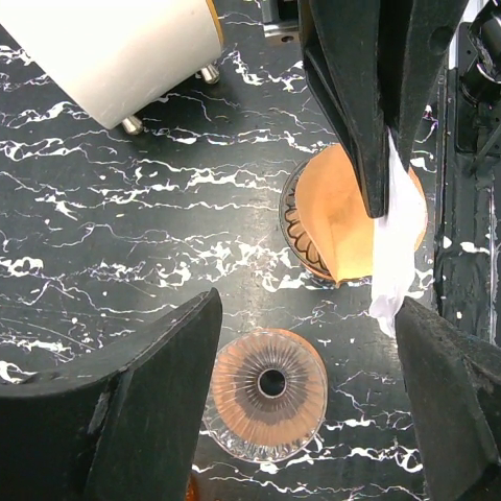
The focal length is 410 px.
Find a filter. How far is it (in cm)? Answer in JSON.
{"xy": [268, 391], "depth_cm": 36.5}
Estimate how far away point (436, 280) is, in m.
0.53
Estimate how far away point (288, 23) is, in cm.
17.9
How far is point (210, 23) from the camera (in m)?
0.43
